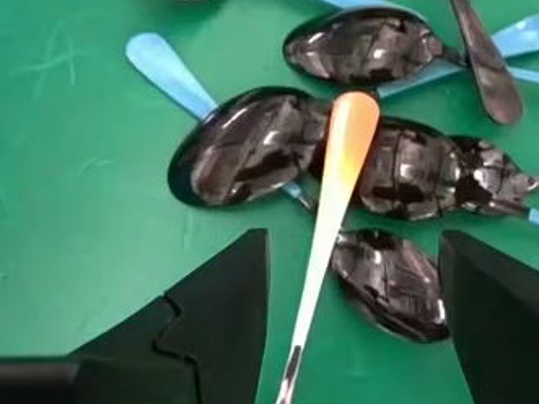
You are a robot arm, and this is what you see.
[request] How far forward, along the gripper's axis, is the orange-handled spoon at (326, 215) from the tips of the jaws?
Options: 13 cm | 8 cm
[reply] 8 cm
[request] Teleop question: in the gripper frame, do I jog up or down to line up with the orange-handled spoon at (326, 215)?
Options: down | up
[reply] down
